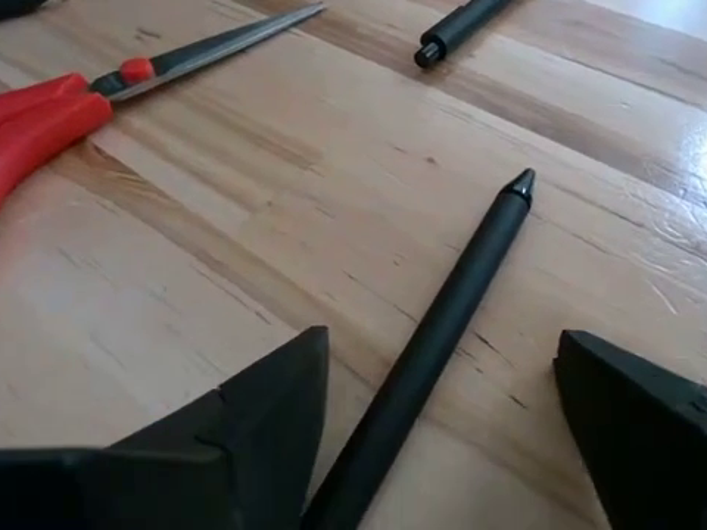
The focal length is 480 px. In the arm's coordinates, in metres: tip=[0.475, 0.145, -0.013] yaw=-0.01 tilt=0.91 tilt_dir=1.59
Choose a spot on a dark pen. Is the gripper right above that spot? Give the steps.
Dark pen: pixel (436, 331)
Where the gripper would land: (449, 349)
Offset right in the image ≈ -0.002 m
Offset up in the image ≈ 0.004 m
Image right, in the arm's axes = (cos(yaw), sin(yaw)) = (cos(-0.01), sin(-0.01)) = (1.000, -0.010)
Image up, in the arm's axes = (-sin(yaw), cos(yaw)) = (0.010, 1.000)
Move = offset right × image right + offset up × image up = -0.002 × (1.000, -0.010) + 0.004 × (0.010, 1.000) = (-0.002, 0.004) m
Goal = tip + move = (0.475, 0.145) + (-0.002, 0.004) = (0.473, 0.149) m
Length of the move = √((-0.002)² + 0.004²) = 0.004 m
Lined up (within 0.02 m)? 0.004 < 0.02, so yes
